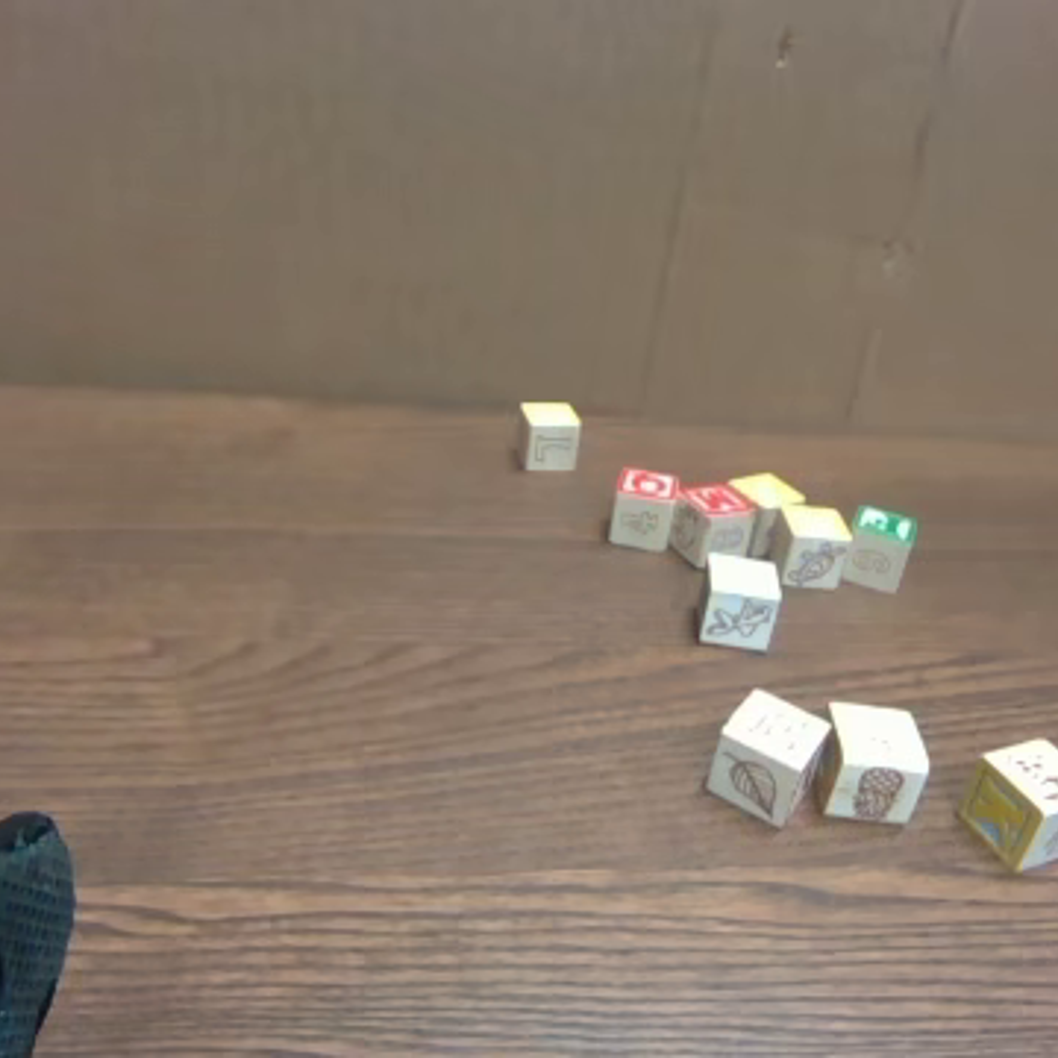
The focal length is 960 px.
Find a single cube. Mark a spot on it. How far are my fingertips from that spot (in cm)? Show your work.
Where the fingertips would meet: pixel (545, 869), depth ≈ 9.5 cm
Single cube: pixel (745, 601), depth ≈ 41.0 cm
Forward = object depth - fingertip depth = 41.0 - 9.5 = 31.5 cm
Right of the fingertips ≈ 8.2 cm
Down from the fingertips ≈ -0.4 cm
Straight-line distance = √(forward² + right² + down²) = √(31.5² + 8.2² + (-0.4)²) = 32.6 cm
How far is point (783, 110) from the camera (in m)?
0.553
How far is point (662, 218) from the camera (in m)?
0.578
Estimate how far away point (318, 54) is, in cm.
51.7
